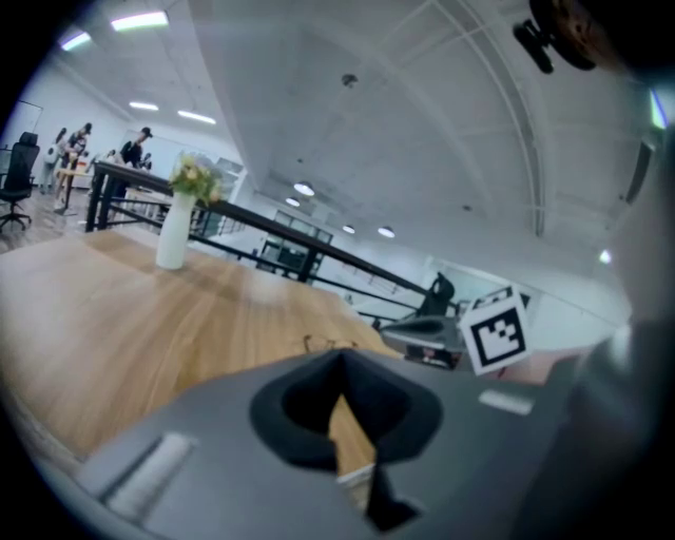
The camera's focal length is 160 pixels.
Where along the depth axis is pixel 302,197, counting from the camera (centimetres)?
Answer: Approximately 620.9 cm.
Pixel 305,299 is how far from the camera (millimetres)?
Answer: Approximately 660 mm.
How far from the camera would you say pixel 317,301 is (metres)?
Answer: Approximately 0.699 m.
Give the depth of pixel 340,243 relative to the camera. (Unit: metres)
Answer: Approximately 7.253 m.
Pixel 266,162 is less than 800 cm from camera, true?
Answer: Yes.
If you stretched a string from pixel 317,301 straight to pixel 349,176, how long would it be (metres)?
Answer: Approximately 4.426 m.
